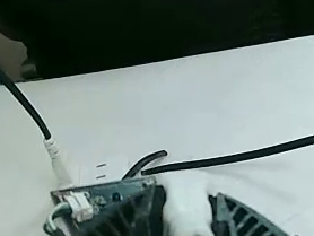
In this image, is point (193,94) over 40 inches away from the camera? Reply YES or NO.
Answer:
NO
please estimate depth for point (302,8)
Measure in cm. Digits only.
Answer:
58.7
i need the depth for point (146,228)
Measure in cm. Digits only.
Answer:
12.0
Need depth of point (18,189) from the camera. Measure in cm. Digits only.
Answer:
40.7
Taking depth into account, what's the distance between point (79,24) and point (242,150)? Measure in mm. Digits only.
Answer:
316
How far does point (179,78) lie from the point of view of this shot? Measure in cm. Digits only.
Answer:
46.6
